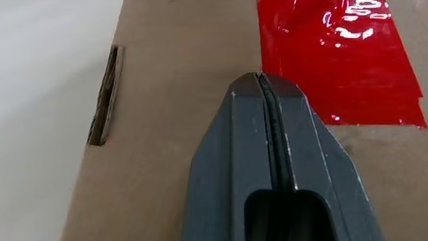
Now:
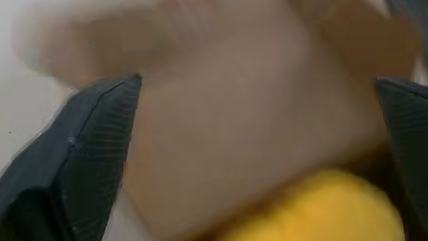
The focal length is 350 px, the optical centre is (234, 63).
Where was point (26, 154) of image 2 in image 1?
on the gripper
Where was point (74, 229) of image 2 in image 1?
on the gripper
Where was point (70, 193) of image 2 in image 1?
on the gripper
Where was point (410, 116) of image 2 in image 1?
on the gripper
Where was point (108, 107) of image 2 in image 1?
on the gripper
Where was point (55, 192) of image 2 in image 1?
on the gripper
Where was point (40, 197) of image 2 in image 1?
on the gripper
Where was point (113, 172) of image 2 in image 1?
on the gripper
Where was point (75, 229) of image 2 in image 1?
on the gripper
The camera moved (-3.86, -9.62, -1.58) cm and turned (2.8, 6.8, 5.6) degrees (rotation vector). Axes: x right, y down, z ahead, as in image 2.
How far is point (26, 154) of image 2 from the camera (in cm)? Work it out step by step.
Match in image 1: it moves with the camera, so can't triangulate
Depth ≈ 6.0 cm
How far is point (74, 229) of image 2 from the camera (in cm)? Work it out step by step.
Match in image 1: it moves with the camera, so can't triangulate
Depth ≈ 6.3 cm
